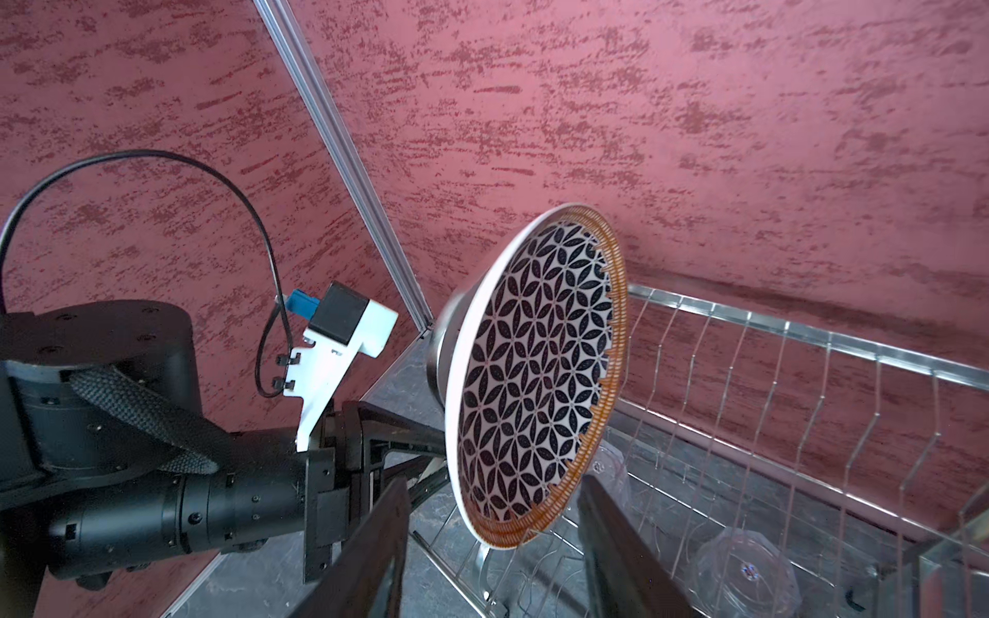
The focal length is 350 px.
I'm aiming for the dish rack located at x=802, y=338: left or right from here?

right

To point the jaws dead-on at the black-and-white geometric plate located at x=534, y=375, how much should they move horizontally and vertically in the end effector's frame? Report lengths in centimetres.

3.7 to the right, 7.4 down

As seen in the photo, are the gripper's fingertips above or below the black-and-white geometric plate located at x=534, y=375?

below

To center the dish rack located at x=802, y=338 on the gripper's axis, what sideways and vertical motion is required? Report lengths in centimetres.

22.6 to the right, 4.5 down

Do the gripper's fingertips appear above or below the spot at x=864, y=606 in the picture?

above

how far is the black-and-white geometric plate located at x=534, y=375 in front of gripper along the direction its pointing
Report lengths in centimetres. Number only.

14.5

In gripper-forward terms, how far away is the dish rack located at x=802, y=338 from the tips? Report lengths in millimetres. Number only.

145

